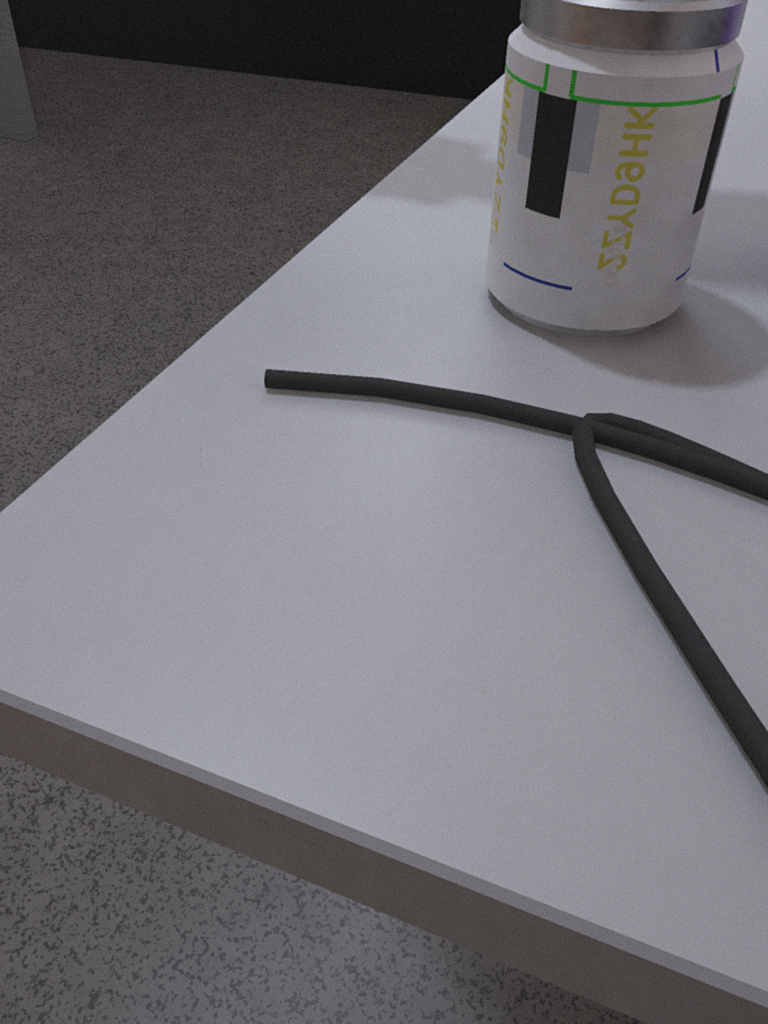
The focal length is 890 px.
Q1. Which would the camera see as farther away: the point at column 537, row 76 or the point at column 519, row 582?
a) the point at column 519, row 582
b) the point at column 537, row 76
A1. b

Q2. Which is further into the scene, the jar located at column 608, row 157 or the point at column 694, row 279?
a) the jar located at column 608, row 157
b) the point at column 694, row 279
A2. b

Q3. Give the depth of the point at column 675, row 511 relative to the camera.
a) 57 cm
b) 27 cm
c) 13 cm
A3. b

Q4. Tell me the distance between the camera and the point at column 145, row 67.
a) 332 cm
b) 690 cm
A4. a

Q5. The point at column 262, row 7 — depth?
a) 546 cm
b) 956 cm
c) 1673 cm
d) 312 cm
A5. d

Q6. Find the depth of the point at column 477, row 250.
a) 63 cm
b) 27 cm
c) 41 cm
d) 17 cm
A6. c

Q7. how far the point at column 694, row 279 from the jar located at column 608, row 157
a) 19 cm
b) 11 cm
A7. b

